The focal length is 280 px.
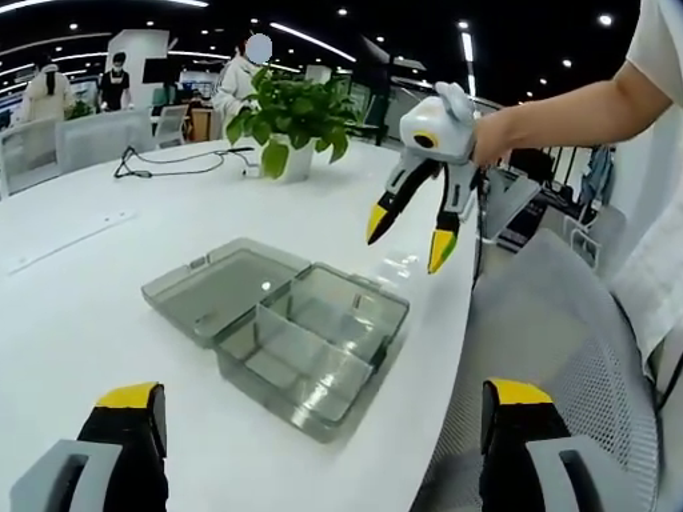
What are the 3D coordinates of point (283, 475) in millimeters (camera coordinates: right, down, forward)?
(-37, 153, 149)

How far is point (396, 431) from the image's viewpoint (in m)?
0.197

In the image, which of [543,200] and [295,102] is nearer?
[295,102]

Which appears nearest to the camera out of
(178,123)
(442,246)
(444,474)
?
(444,474)

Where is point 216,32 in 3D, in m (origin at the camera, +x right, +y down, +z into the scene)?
(-2.144, -4.087, 3.499)

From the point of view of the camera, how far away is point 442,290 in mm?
400

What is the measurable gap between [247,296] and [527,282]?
0.336 meters

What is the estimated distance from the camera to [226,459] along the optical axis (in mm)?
148

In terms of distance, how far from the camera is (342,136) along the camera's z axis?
2.192 feet

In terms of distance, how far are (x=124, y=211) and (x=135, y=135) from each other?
2.361 ft

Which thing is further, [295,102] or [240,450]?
[295,102]

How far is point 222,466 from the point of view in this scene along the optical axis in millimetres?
142

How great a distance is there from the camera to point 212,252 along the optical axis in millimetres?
315

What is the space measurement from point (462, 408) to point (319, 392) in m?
0.144

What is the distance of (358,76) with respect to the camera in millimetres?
1695

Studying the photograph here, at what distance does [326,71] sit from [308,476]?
566.9 cm

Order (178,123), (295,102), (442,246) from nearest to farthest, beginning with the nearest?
(442,246) → (295,102) → (178,123)

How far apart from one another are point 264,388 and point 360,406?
88 millimetres

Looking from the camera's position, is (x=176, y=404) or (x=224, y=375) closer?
(x=176, y=404)

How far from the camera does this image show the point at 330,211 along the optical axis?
0.584 metres

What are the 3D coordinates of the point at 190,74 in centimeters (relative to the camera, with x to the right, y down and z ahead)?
(-262.1, -329.9, 370.0)

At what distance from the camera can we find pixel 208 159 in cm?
82.9

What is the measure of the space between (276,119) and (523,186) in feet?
4.166
